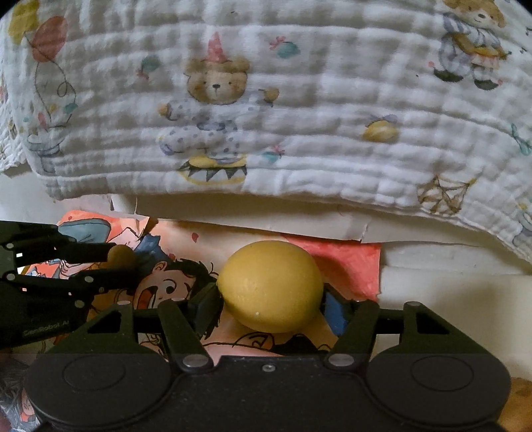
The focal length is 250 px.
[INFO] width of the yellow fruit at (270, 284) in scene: 5.6 centimeters.
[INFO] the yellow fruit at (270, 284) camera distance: 11.9 centimeters.
